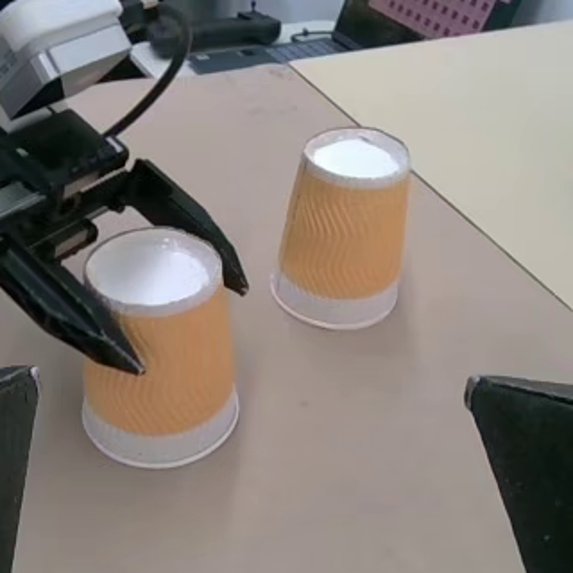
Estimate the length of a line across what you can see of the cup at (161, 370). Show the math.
Physical size ~ 10.3 cm
Edge pixels: (161, 228), (161, 468)
Apparent size = 468 - 228 = 240 px
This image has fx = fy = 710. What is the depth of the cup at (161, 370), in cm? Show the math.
Distance = focal length * physical size / apparent size = 710 * 10.3 / 240 = 30.5 cm
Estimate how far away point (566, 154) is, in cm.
53.6
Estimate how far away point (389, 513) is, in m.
0.299
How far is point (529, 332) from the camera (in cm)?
38.6
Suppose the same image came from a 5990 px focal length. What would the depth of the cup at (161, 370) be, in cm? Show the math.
Distance = focal length * physical size / apparent size = 5990 * 10.3 / 240 = 257.1 cm
